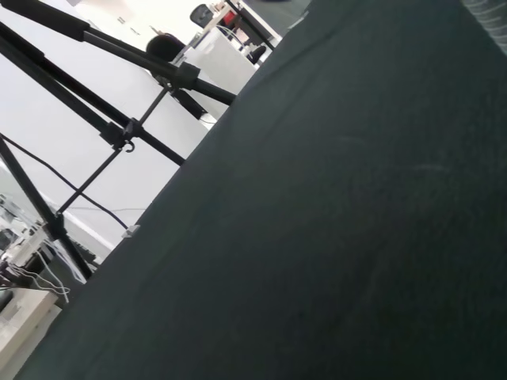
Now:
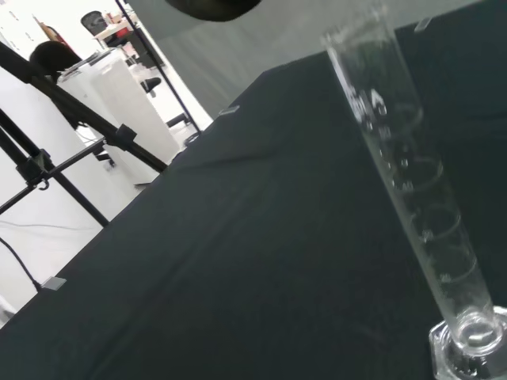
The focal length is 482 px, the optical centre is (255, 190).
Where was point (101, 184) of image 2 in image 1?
hidden
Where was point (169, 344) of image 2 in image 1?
[207, 256]
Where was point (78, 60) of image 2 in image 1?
[183, 47]
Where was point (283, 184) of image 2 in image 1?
[342, 55]
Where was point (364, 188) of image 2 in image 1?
[438, 11]
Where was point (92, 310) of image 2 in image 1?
[153, 244]
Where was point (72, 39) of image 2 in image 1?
[187, 38]
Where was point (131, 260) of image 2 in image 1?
[192, 189]
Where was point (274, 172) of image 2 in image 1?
[334, 49]
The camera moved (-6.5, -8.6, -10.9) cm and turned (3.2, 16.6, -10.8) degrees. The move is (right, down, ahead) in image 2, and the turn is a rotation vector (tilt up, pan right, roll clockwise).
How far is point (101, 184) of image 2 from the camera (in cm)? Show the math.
Match in image 1: hidden, so can't triangulate
Depth by eye ≈ 282.8 cm
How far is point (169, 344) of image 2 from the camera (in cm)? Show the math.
Match in image 1: (207, 256)
Lens distortion: small
Corrected for the turn = (207, 256) rotated by (-3.2, -16.6, 10.8) degrees = (41, 265)
Parallax in x = 41 - 169 = -128 px
Pixels from centre = 41 - 255 = -214 px
Depth = (focal length · move right - pixels from centre · move ahead) / parallax = (482 · (-6.5) - (-214) · (-10.9)) / (-128) = (-3133 - 2332.6) / (-128) = -5465.6 / (-128) = 42.7 cm
